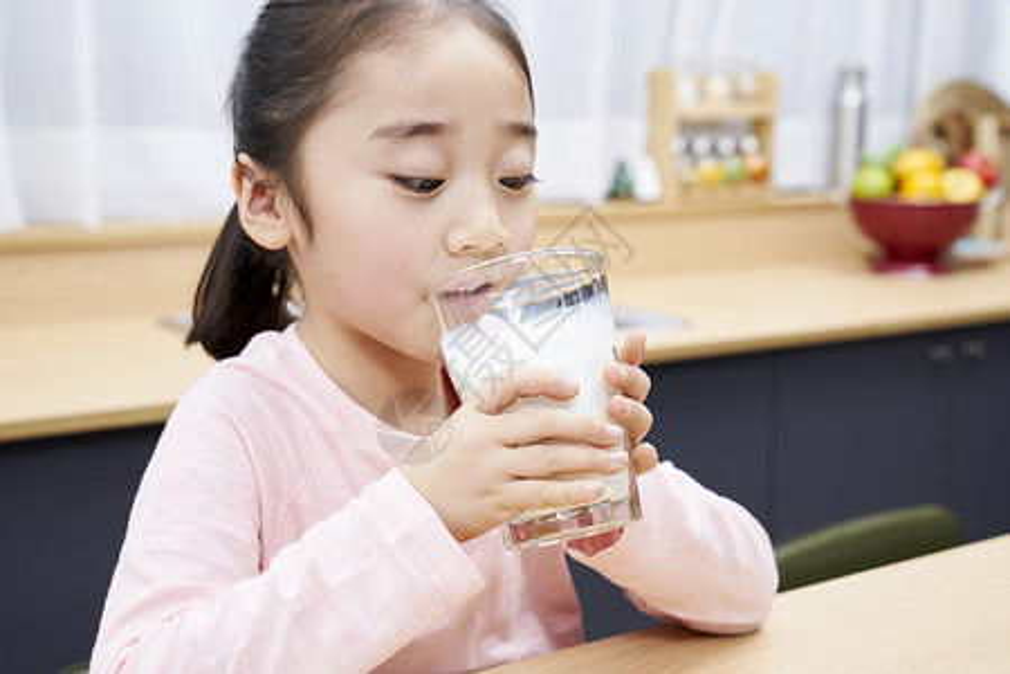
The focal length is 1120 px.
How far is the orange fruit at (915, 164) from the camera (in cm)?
258.6
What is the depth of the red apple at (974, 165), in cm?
268.4
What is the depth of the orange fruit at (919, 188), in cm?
255.5
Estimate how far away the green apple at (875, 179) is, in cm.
258.8
